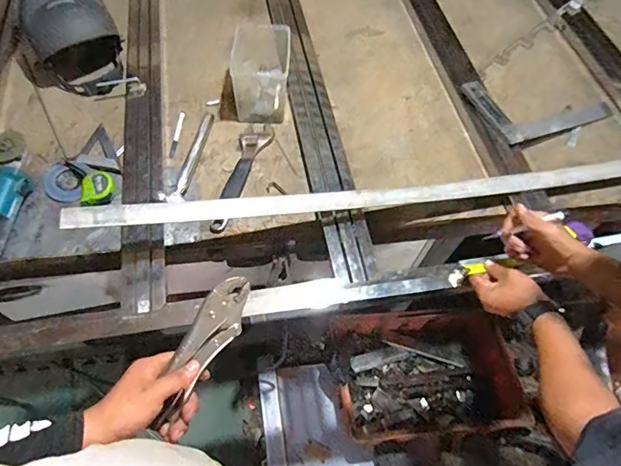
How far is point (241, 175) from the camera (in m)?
0.929
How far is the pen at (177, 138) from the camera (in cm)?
99.8
